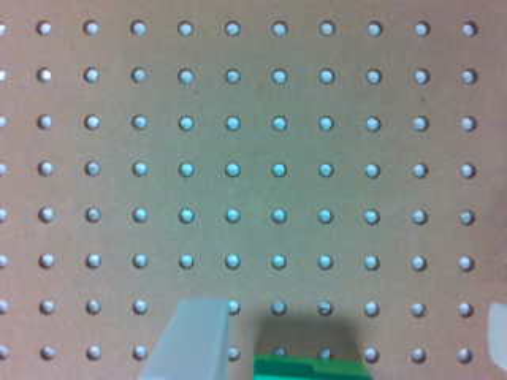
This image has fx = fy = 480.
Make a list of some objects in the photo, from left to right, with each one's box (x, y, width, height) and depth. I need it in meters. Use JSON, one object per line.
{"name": "white plastic object", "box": [86, 162, 14, 14], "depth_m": 0.264}
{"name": "white plastic object", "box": [86, 253, 15, 16], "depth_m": 0.265}
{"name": "white plastic object", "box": [132, 21, 14, 14], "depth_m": 0.261}
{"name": "white plastic object", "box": [177, 21, 16, 15], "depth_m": 0.261}
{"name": "white plastic object", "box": [179, 163, 16, 14], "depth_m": 0.264}
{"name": "white plastic object", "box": [179, 70, 14, 14], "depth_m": 0.262}
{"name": "white plastic object", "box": [225, 163, 16, 14], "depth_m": 0.264}
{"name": "white plastic object", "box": [225, 209, 16, 14], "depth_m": 0.264}
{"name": "white plastic object", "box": [225, 70, 16, 14], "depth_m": 0.262}
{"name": "white plastic object", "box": [273, 21, 14, 15], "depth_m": 0.261}
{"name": "white plastic object", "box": [273, 209, 14, 14], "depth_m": 0.264}
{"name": "white plastic object", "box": [273, 116, 14, 15], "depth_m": 0.263}
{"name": "white plastic object", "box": [318, 255, 15, 14], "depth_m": 0.266}
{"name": "white plastic object", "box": [318, 68, 16, 16], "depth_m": 0.262}
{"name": "white plastic object", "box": [320, 21, 14, 15], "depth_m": 0.261}
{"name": "white plastic object", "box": [364, 163, 16, 16], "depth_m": 0.264}
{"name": "white plastic object", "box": [364, 256, 16, 15], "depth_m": 0.266}
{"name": "white plastic object", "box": [368, 21, 15, 15], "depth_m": 0.261}

